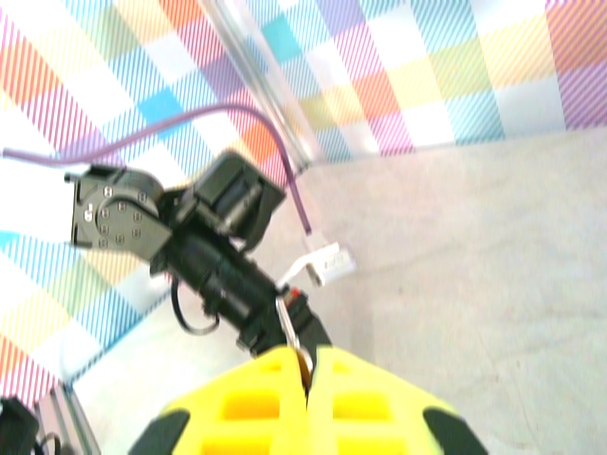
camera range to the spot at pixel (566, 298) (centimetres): 33.1
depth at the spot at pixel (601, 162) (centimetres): 44.9
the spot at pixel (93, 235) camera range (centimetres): 28.8
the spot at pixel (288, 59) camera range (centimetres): 83.4
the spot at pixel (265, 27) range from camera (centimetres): 81.9
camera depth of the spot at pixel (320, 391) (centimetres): 6.9
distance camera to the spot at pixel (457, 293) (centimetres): 39.7
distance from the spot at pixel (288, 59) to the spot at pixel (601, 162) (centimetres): 62.6
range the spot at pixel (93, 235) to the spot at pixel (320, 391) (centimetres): 27.4
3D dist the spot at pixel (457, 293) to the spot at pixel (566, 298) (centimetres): 9.7
